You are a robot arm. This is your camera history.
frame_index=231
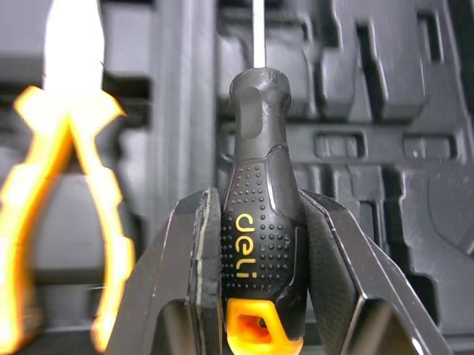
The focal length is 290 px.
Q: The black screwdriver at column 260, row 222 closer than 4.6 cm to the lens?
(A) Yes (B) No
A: (B) No
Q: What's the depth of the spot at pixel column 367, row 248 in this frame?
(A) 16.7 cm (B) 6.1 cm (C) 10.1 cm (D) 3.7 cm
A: (B) 6.1 cm
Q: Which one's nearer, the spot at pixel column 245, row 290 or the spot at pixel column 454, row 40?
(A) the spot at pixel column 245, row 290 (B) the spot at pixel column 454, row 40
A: (A) the spot at pixel column 245, row 290
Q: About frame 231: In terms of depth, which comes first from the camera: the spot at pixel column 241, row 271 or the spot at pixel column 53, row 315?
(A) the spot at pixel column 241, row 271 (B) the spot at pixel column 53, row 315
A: (A) the spot at pixel column 241, row 271
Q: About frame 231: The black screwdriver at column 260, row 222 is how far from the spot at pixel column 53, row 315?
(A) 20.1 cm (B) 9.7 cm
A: (B) 9.7 cm
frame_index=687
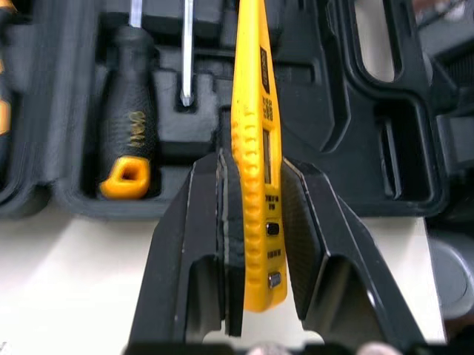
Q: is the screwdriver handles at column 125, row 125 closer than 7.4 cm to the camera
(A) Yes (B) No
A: (B) No
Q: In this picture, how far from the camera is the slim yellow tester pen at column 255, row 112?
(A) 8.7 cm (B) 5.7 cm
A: (A) 8.7 cm
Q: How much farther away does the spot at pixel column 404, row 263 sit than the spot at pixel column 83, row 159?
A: 2.1 cm.
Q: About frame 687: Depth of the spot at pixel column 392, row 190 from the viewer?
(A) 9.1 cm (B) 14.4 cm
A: (B) 14.4 cm
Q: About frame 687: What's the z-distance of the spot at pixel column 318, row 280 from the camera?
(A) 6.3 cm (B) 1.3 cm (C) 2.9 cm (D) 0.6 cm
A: (A) 6.3 cm
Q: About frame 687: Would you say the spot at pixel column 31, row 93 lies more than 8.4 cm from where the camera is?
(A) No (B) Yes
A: (B) Yes
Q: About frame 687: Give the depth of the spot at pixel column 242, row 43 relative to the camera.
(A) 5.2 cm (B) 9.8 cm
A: (B) 9.8 cm
